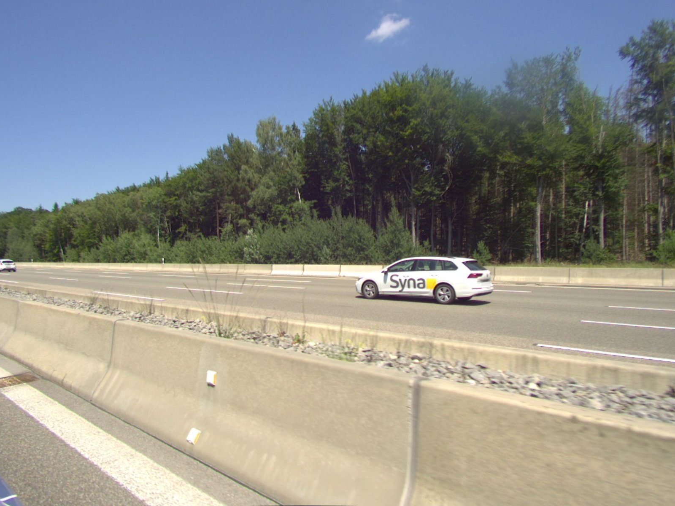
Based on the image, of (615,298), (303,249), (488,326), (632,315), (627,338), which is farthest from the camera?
(303,249)

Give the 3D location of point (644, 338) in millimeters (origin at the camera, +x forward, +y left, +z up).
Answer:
(7782, -5353, -1460)

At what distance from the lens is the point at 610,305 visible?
13.0 metres

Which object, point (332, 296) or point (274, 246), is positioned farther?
point (274, 246)

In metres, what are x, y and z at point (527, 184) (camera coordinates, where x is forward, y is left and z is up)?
(51.43, -22.30, 7.82)

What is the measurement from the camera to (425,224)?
2747 inches

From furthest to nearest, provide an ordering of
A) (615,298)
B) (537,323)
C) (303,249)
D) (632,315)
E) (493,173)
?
1. (493,173)
2. (303,249)
3. (615,298)
4. (632,315)
5. (537,323)

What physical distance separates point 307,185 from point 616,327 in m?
63.1

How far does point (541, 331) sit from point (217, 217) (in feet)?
231

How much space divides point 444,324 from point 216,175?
64792 mm

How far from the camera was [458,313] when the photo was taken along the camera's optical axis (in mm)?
11286

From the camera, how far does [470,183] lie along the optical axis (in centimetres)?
5874

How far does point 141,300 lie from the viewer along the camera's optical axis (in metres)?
14.7

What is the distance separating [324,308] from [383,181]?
54.9m

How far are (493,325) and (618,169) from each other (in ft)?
162

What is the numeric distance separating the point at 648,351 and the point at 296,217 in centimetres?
5845

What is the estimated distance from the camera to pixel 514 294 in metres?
11.9

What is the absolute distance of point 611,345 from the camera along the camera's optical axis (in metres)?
7.17

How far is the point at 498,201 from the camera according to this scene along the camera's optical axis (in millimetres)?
59652

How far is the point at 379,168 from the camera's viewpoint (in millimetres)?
62645

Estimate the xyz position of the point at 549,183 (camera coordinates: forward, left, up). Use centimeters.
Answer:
(4835, -2334, 751)

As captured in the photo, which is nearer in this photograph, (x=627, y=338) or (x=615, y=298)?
(x=627, y=338)

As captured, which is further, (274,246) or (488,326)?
(274,246)
